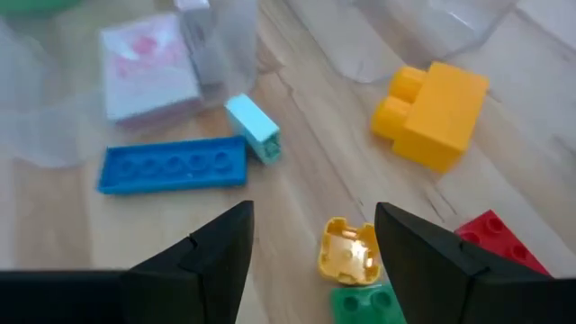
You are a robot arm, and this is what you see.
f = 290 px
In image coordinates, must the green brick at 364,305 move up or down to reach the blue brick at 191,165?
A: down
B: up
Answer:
B
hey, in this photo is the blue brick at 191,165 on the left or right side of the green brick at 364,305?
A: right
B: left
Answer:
B
